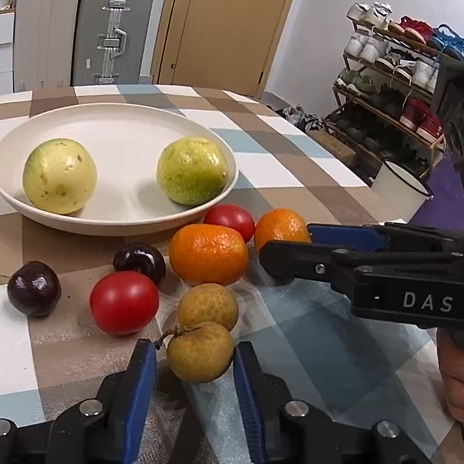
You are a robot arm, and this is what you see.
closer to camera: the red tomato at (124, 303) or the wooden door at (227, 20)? The red tomato.
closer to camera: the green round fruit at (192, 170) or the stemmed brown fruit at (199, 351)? The stemmed brown fruit.
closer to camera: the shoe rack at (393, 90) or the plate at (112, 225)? The plate.
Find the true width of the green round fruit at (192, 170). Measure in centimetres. 5.6 centimetres.
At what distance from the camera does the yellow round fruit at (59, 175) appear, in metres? 0.182 metres.
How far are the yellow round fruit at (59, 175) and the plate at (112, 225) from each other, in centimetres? 5.1 centimetres.
